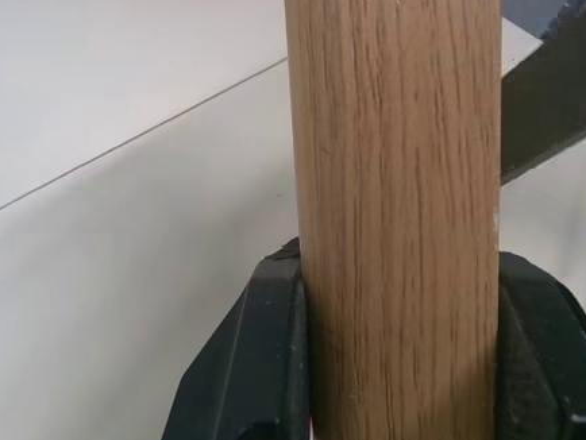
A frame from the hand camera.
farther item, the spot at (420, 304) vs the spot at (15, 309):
The spot at (15, 309)
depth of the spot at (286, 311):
7cm
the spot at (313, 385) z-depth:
8cm
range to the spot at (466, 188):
7cm
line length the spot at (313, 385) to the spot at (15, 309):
17cm
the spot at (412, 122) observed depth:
7cm
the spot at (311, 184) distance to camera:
8cm
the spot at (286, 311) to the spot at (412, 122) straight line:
3cm
